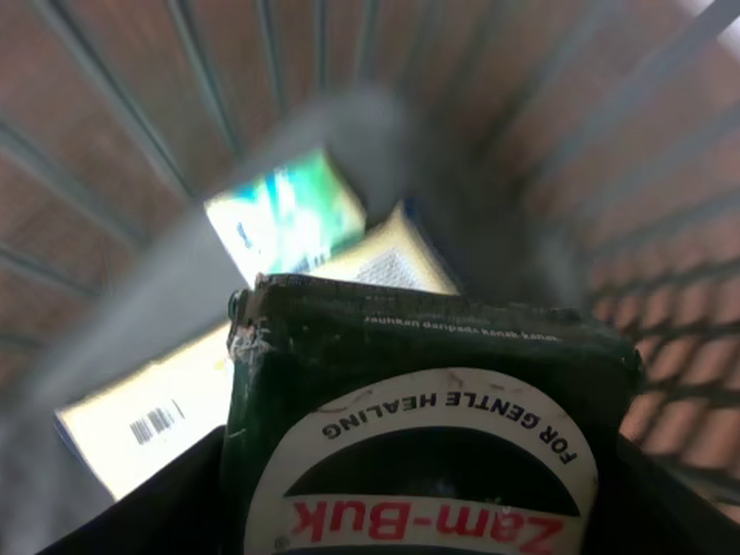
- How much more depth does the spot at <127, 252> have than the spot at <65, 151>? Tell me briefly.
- Looks like 7.8cm.
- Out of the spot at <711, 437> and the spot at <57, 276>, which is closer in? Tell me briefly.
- Going with the spot at <711, 437>.
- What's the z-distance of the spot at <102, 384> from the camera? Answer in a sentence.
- It's about 28.0cm away.
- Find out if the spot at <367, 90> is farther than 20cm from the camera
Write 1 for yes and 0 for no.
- 1
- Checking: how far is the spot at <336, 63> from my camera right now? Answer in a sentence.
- The depth is 29.2cm.
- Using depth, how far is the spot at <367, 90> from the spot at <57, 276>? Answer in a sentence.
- I get 20.3cm.
